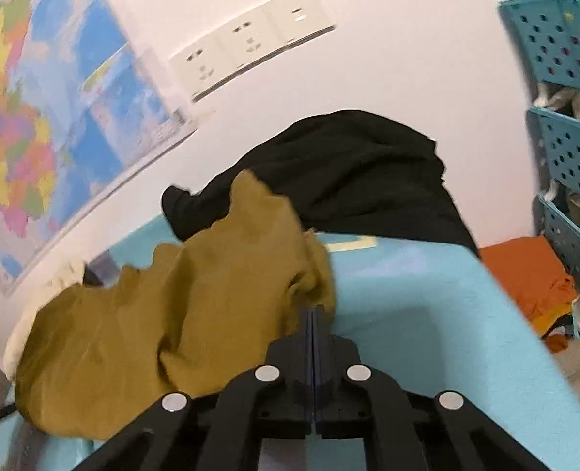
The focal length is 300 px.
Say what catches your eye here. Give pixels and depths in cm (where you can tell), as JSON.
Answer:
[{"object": "black garment", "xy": [355, 174], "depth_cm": 28.9}, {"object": "mustard-brown garment", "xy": [171, 315]}]

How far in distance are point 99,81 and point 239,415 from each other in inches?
22.31

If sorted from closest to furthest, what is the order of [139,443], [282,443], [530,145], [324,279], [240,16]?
[139,443] < [282,443] < [324,279] < [240,16] < [530,145]

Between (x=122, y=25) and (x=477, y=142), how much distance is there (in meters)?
0.661

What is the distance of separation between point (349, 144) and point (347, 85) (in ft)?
0.519

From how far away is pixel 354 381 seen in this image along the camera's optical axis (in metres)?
0.074

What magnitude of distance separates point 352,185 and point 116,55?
458mm

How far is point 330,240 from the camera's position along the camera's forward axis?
25.8cm

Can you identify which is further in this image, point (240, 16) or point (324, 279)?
point (240, 16)

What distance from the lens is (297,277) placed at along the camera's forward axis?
0.598 feet

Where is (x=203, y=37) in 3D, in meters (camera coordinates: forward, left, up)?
(0.378, 0.139, 0.308)

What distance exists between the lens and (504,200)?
0.498 m

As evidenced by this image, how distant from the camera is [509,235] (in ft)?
1.769

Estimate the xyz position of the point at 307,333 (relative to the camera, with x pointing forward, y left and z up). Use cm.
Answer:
(9.9, -0.6, -3.4)

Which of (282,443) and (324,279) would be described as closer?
(282,443)

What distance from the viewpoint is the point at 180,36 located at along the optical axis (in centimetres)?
37.6

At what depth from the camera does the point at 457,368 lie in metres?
0.115

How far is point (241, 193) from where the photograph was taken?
0.997 ft
